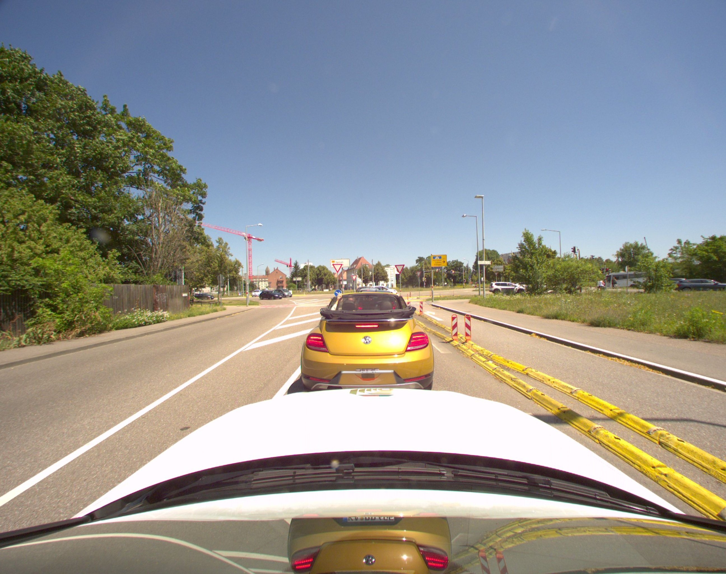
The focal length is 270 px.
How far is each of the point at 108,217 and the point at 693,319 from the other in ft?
78.8

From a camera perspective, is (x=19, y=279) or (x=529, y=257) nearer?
(x=19, y=279)

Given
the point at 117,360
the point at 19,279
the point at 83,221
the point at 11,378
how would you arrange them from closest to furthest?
the point at 11,378 < the point at 117,360 < the point at 19,279 < the point at 83,221

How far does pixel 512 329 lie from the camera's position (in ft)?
30.5

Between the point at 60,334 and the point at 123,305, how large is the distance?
3734 millimetres

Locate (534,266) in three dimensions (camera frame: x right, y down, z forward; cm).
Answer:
(1383, -151, 2255)

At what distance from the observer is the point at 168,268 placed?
1759 cm

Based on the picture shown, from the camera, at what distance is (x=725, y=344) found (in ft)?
18.6

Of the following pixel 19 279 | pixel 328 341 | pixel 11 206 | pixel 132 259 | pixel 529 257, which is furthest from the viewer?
pixel 529 257

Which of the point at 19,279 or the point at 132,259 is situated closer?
the point at 19,279

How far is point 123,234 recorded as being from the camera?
1732cm

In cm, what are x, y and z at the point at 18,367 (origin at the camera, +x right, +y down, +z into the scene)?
(-821, 189, 638)

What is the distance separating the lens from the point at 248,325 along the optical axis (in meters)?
12.3

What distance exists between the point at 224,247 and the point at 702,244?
7668 centimetres

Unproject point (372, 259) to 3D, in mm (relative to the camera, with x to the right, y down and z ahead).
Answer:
(1395, -7173, 76631)

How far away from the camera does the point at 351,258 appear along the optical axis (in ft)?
84.2

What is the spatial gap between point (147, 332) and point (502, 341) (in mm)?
13026

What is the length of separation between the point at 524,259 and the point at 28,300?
29.9 m

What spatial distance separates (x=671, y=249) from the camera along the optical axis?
47.4 meters

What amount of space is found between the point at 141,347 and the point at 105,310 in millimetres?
4541

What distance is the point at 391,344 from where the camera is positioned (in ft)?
10.9

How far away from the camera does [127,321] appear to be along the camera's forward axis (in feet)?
39.5

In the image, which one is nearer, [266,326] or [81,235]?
[266,326]
